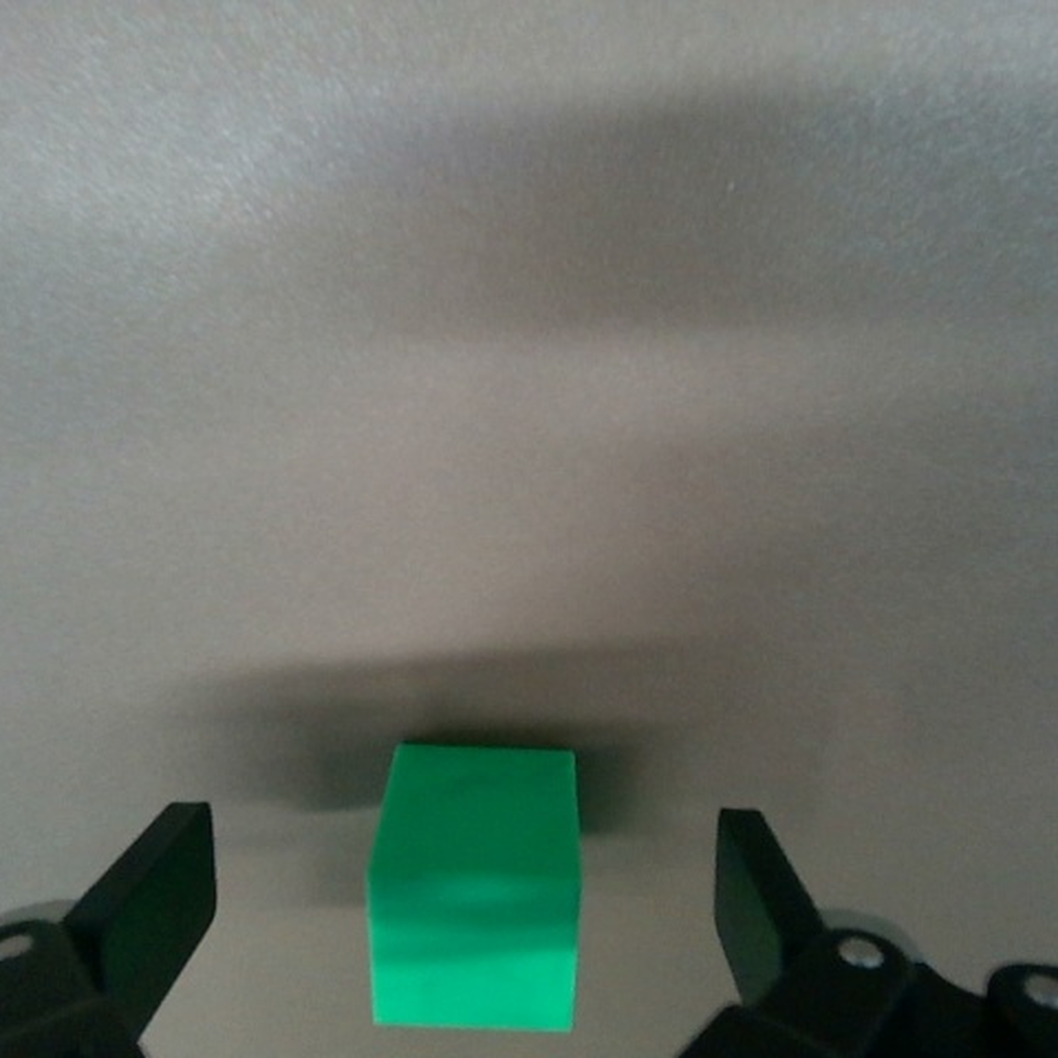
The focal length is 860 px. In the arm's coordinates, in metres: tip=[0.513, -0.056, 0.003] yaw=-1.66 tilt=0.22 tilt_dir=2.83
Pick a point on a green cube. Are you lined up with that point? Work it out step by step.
Green cube: pixel (477, 918)
Spot straight below the gripper: (466, 861)
Gap right in the picture ≈ 0.005 m
Gap up in the picture ≈ 0.011 m (measured in the arm's xy plane; from this camera angle, the point appears below the landing spot)
Picture right, in the arm's axes = (cos(yaw), sin(yaw)) = (cos(-1.66), sin(-1.66)) = (-0.089, -0.996)
Picture up, in the arm's axes = (-sin(yaw), cos(yaw)) = (0.996, -0.089)
Move = gap right × picture right + gap up × picture up = 0.005 × (-0.089, -0.996) + 0.011 × (0.996, -0.089) = (0.011, -0.006) m
New position = tip + move = (0.513, -0.056) + (0.011, -0.006) = (0.524, -0.062) m
Distance to move = √(0.011² + (-0.006)²) = 0.013 m
Lined up (within 0.02 m)? 0.013 < 0.02, so yes
